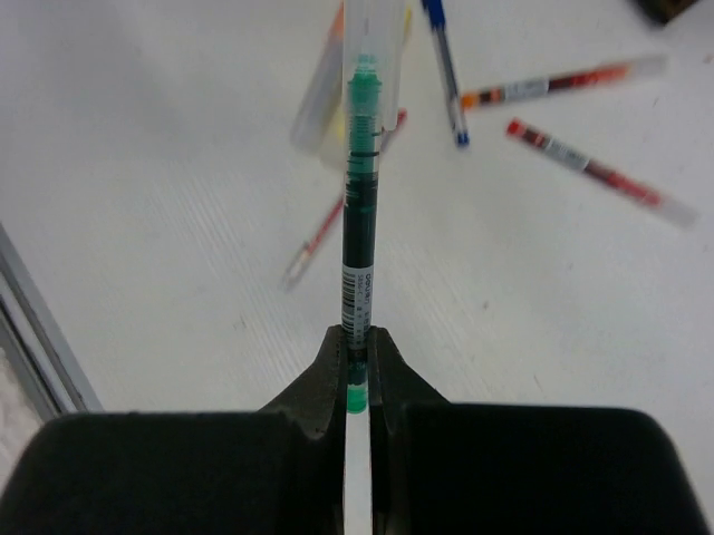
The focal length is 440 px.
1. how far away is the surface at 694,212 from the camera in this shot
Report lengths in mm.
Somewhere near 299 mm.
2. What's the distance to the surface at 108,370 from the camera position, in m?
I'd say 0.306 m.
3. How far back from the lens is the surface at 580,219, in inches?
The depth is 11.8 in.
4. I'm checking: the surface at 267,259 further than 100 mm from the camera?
yep
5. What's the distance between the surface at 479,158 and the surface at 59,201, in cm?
29.8 cm or so.
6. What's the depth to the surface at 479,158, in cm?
The surface at 479,158 sits about 30.3 cm away.
